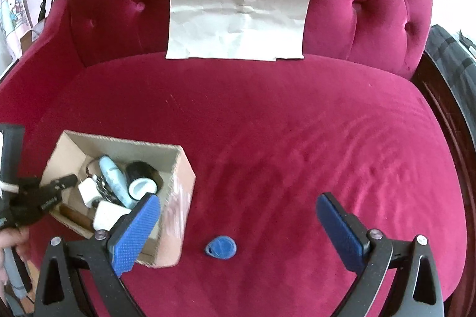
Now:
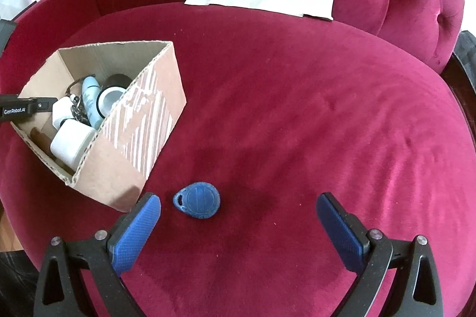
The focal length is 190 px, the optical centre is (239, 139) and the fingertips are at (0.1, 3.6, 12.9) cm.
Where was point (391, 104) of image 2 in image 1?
[358, 140]
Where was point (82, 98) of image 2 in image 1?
[104, 179]
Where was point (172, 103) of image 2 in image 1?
[188, 186]
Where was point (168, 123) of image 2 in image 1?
[188, 199]
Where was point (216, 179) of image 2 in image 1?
[230, 231]
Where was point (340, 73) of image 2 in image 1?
[313, 123]
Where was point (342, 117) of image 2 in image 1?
[315, 166]
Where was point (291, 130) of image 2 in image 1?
[276, 186]
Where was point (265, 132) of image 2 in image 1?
[258, 192]
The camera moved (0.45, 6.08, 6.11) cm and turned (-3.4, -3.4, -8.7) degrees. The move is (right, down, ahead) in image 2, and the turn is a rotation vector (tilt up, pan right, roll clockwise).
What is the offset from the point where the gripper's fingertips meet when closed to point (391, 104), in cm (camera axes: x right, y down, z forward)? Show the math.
In image 1: (358, 140)
Lens distortion: too large to triangulate
Depth ~ 18.2 cm
Right of the camera ~ 19.4 cm
Down from the camera ~ -4.4 cm
Offset = (right, down, depth) - fingertips = (19.4, -4.4, 18.2) - (0.1, 3.6, 12.9) = (19.3, -8.0, 5.3) cm
Between the fingers? no
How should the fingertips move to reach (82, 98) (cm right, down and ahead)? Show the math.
In image 1: (104, 179)
Lens distortion: too large to triangulate
Depth ~ 16.0 cm
Right of the camera ~ -18.2 cm
Down from the camera ~ -4.7 cm
Offset = (right, down, depth) - fingertips = (-18.2, -4.7, 16.0) - (0.1, 3.6, 12.9) = (-18.3, -8.3, 3.1) cm
Between the fingers? no
